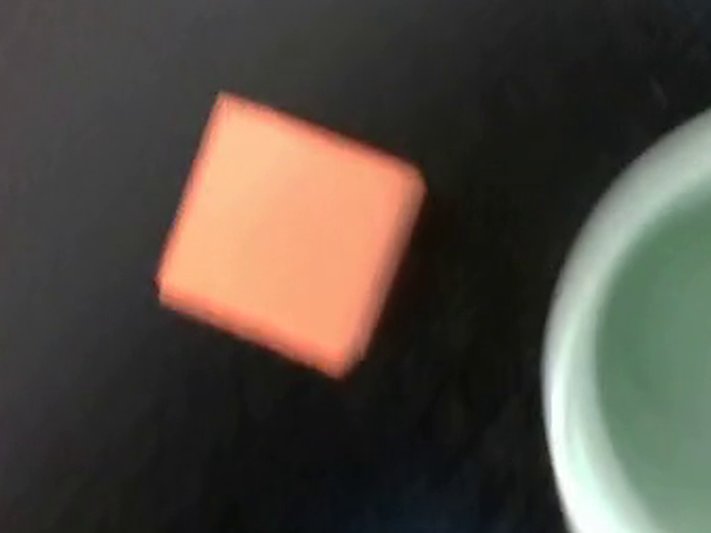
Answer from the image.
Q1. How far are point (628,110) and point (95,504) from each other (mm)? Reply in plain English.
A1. Straight-line distance, point (628,110) to point (95,504): 144 mm.

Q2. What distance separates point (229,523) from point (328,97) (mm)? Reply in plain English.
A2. Point (328,97) lies at a distance from point (229,523) of about 95 mm.

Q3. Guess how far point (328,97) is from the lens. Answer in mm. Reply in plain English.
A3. Looking through the camera, point (328,97) is about 280 mm away.

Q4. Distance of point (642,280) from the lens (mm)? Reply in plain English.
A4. From where the picture was taken, point (642,280) is about 265 mm away.

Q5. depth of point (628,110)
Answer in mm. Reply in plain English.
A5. Relative to the camera, point (628,110) sits at a depth of 270 mm.

